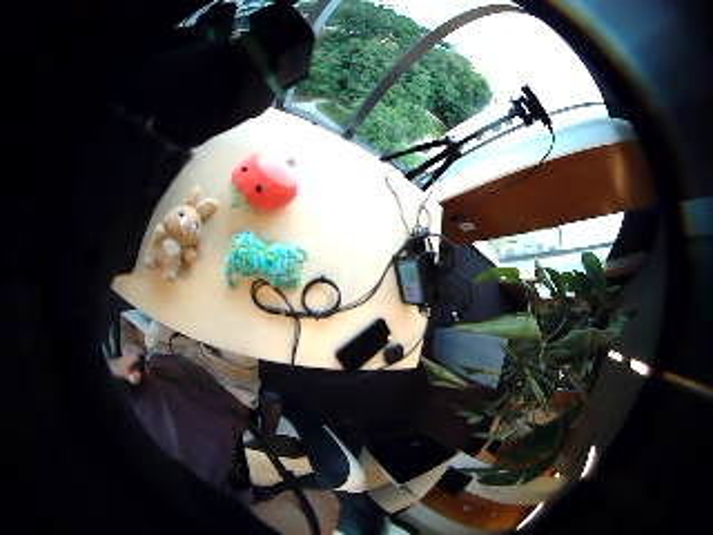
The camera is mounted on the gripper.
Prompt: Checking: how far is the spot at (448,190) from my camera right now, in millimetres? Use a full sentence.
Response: From where the picture was taken, the spot at (448,190) is about 1107 millimetres away.

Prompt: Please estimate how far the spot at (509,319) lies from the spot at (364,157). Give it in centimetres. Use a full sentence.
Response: The spot at (509,319) and the spot at (364,157) are 100 centimetres apart.

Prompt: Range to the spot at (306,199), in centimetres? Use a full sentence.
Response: From the lens, the spot at (306,199) is about 36 centimetres away.

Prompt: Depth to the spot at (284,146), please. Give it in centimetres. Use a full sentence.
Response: The distance between the lens and the spot at (284,146) is 34 centimetres.

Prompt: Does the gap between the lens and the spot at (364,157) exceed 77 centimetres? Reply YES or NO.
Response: NO.

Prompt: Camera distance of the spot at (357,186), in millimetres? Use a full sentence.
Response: From the viewpoint of this photo, the spot at (357,186) is 424 millimetres away.

